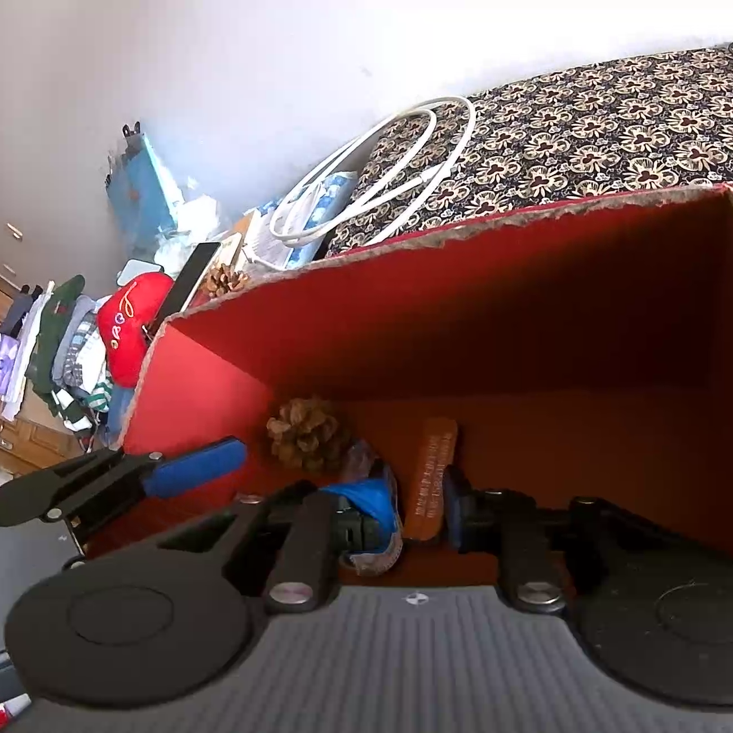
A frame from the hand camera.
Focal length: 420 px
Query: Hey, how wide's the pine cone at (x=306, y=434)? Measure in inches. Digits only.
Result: 2.1
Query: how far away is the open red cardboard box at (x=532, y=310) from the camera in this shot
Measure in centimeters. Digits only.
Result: 15.0
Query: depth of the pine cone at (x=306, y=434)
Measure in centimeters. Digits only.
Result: 24.7
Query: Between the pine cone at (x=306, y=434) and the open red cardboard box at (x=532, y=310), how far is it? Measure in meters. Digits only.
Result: 0.159
